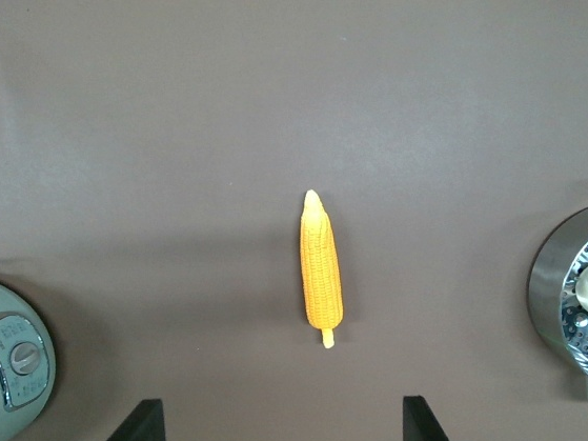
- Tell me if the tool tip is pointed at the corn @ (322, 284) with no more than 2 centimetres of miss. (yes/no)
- No
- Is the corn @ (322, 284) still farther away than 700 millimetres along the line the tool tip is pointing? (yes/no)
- No
